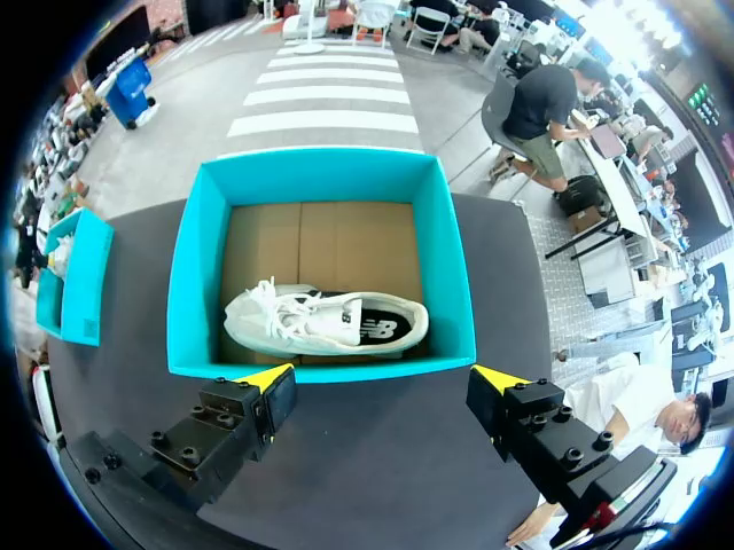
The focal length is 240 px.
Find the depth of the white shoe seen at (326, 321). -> 27.8 cm
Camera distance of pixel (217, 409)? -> 6.0 cm
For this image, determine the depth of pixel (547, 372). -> 43.2 cm
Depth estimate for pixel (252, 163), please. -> 29.1 cm
